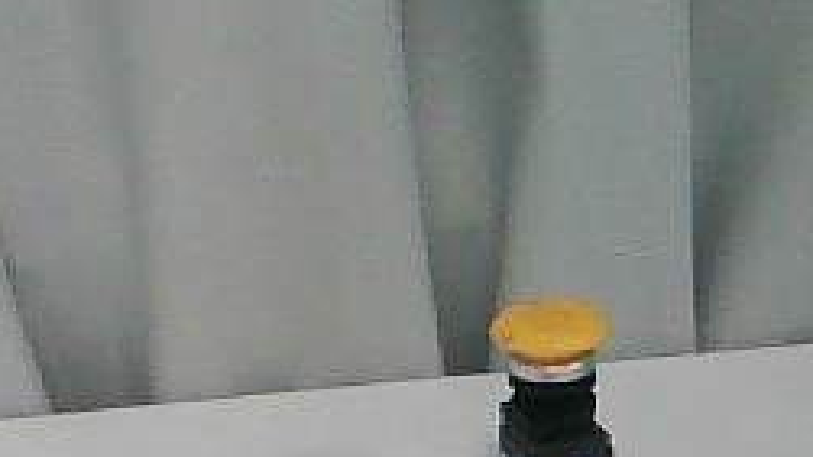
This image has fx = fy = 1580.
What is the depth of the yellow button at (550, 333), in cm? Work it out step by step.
Physical size ≈ 3.8 cm
Edges: (490, 333), (610, 333)
Size in pixels = 610 - 490 = 120 px
Depth = focal length × physical size / size in pixels = 1580 × 3.8 / 120 = 50.0 cm
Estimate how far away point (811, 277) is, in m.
0.659
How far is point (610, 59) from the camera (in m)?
0.612
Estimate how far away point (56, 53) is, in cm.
64.6
